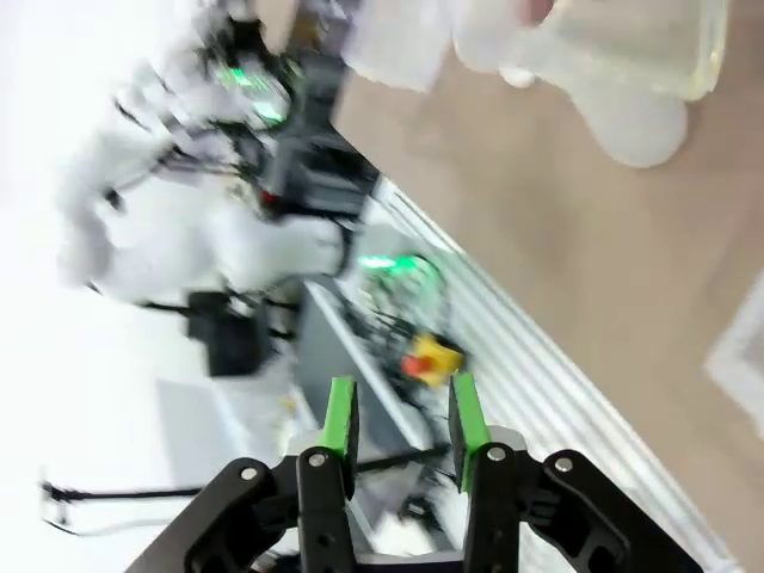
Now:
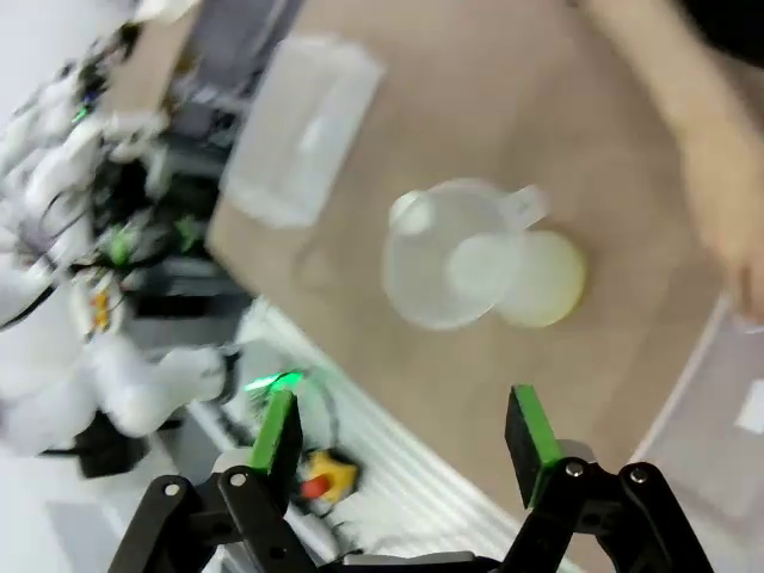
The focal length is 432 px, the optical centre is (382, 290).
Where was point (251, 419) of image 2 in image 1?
[367, 303]
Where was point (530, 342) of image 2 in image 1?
[639, 188]
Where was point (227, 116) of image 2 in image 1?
hidden
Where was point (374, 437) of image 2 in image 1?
[483, 322]
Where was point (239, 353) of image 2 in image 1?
[360, 232]
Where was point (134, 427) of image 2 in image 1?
[240, 283]
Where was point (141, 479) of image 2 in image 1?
[265, 385]
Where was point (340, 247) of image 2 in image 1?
[457, 111]
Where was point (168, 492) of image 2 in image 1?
on the gripper
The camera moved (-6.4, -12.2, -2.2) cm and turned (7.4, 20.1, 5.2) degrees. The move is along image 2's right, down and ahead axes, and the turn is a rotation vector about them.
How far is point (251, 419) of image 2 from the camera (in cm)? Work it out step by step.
In image 1: (367, 303)
Lens distortion: too large to triangulate
Depth ~ 89.9 cm
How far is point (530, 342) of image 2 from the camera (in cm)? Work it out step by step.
In image 1: (639, 188)
Lens distortion: too large to triangulate
Depth ~ 46.6 cm
